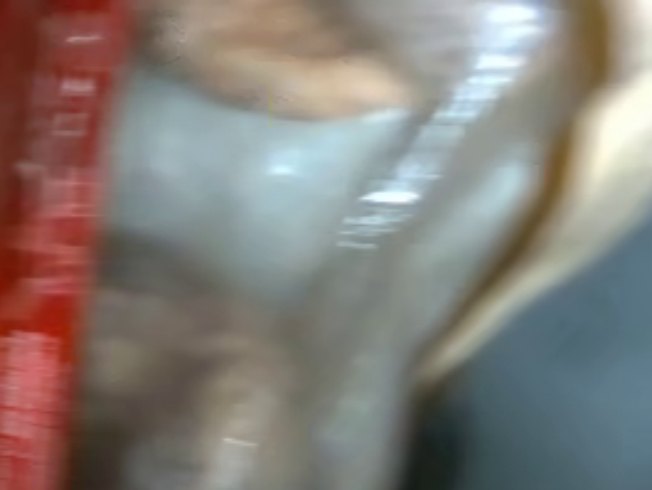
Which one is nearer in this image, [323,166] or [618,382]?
[323,166]

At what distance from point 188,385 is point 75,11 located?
4.3 centimetres

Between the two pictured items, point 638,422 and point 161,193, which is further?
point 638,422

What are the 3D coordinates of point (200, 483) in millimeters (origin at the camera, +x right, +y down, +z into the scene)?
(-15, 29, 94)

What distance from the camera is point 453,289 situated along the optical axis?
0.349 feet

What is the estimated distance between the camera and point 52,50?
0.248ft

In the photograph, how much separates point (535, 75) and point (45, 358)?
61 mm

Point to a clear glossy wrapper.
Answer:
(301,345)

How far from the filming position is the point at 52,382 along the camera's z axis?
0.269ft

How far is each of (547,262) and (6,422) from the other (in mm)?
73

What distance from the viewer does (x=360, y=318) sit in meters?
0.100

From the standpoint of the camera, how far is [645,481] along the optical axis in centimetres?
13.2

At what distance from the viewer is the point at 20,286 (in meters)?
0.079

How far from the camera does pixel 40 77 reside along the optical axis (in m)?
0.076

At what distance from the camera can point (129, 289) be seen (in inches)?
3.50

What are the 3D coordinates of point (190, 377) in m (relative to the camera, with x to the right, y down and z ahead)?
(-0.016, 0.016, 0.092)

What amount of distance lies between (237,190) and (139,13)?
0.022 m

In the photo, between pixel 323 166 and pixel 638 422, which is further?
pixel 638 422
